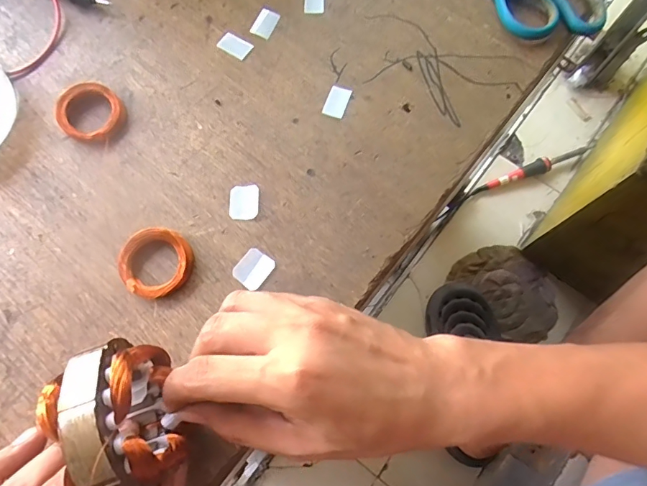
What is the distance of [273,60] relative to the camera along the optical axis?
1.109 ft

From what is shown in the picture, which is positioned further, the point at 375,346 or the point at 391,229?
the point at 391,229

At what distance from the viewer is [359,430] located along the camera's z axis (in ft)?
0.672

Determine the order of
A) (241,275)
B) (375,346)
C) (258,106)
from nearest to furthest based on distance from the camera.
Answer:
(375,346), (241,275), (258,106)

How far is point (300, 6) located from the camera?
1.155 ft

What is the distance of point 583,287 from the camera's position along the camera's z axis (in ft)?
2.462

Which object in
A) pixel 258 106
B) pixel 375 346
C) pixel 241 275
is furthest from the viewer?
pixel 258 106

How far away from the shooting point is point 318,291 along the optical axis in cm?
28.7

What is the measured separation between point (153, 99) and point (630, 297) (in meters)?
0.475

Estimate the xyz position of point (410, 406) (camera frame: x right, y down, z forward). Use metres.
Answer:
(0.042, 0.079, 0.214)

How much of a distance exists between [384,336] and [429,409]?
42 millimetres

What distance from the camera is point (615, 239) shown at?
23.59 inches

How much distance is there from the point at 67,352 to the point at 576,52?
1.124m

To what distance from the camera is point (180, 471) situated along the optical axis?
229 millimetres

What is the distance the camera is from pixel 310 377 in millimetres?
195

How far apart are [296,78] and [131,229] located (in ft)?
0.535

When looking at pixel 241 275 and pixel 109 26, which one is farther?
pixel 109 26

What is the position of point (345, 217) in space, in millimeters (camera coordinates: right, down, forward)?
(15, -17, 301)

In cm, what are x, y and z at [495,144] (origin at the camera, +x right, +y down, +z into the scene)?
(34.3, -19.7, 87.8)

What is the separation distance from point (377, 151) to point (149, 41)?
7.81 inches

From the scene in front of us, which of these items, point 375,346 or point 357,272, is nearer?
point 375,346

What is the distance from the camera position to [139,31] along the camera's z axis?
1.135 ft

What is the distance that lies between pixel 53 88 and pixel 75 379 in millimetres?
239
